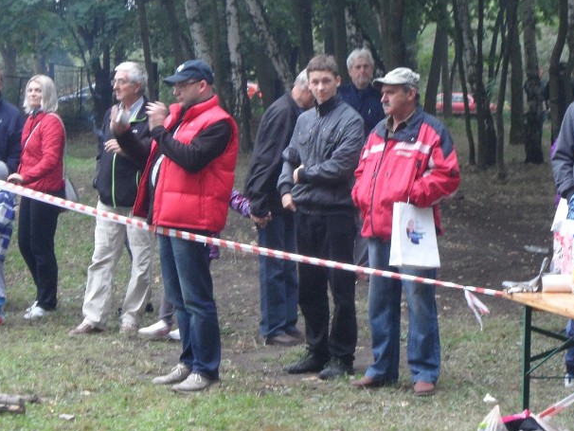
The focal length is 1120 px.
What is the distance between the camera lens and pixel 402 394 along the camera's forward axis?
7388 millimetres

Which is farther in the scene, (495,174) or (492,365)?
(495,174)

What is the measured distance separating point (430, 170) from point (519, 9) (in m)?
21.2

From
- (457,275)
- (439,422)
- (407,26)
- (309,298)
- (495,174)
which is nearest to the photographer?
(439,422)

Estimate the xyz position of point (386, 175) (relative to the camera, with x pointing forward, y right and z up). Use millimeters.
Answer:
(7176, 640, 254)

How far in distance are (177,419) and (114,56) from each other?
27.0m

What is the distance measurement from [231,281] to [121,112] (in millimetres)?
4801

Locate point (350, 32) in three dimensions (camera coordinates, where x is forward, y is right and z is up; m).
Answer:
(20.29, 1.15, 3.30)

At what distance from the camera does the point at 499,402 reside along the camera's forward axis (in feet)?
23.6

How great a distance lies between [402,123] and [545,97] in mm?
18851

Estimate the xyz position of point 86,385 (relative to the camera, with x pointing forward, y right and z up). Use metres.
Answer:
(7.46, -1.34, -1.14)

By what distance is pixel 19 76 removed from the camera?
36452mm

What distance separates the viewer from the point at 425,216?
23.5 ft

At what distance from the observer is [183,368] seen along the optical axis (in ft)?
25.1

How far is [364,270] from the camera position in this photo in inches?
280

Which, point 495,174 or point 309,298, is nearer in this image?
point 309,298

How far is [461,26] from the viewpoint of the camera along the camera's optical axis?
21.4 metres

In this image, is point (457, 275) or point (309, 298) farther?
point (457, 275)

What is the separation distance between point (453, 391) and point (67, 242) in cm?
789

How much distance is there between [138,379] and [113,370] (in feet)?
1.06

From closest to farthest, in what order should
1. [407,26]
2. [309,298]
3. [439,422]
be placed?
[439,422] < [309,298] < [407,26]

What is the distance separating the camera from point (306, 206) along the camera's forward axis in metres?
7.76

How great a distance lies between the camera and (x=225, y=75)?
1082 inches
